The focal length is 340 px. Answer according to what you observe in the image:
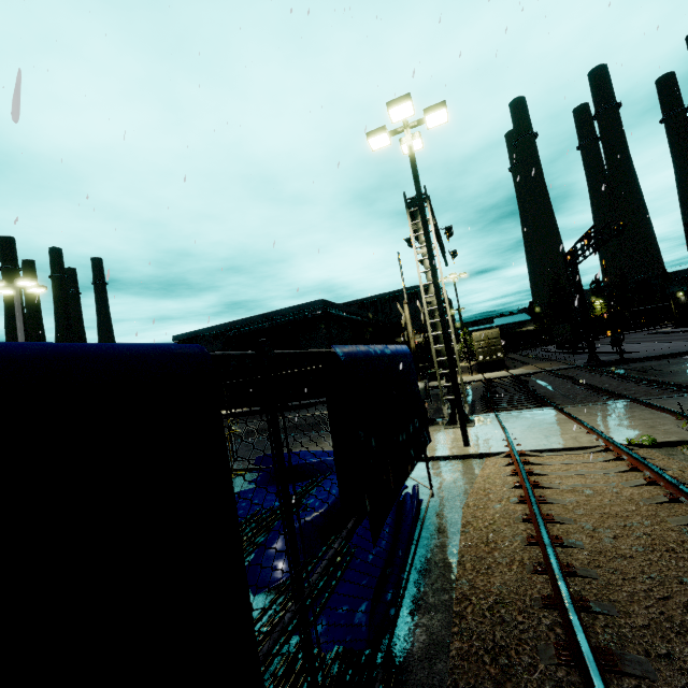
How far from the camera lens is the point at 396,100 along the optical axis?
9477mm

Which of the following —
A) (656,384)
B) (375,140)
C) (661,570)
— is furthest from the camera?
(656,384)

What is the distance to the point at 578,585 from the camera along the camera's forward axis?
12.5ft

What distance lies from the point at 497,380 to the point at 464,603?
83.6 ft

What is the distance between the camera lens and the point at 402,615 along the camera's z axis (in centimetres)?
404

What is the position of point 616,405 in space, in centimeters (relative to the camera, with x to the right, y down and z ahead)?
(931, 211, 1176)

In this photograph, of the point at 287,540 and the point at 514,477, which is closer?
the point at 287,540

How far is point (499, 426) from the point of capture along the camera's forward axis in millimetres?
11672

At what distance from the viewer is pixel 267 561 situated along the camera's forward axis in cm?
521

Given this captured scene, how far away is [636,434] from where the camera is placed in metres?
8.48

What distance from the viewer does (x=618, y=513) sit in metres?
5.18

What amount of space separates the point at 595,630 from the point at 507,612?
0.76 m

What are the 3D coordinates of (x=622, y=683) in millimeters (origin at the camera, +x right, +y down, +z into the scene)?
(2189, 2661, 2699)

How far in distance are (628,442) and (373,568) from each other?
23.2 ft

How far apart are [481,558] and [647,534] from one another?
2.17 meters

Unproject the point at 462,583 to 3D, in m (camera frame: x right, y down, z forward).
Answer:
(1.49, 3.01, 4.33)

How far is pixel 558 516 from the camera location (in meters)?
5.29

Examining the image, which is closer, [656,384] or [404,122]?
[404,122]

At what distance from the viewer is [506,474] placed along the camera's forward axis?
24.3 ft

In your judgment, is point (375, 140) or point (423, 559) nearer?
point (423, 559)

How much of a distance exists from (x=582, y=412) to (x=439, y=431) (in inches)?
188

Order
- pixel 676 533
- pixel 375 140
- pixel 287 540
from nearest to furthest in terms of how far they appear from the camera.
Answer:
pixel 287 540
pixel 676 533
pixel 375 140

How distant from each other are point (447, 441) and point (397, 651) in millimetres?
7805
